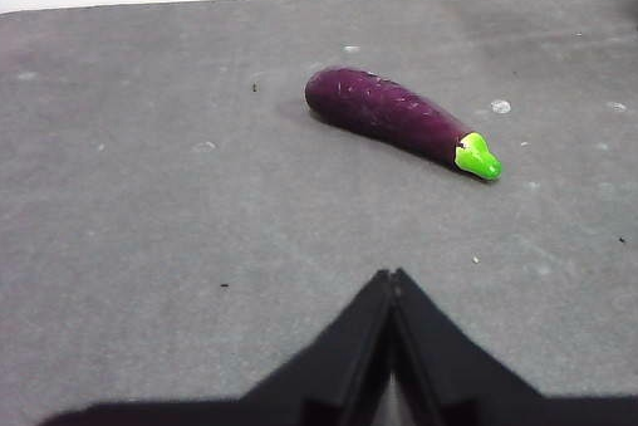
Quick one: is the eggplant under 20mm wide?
no
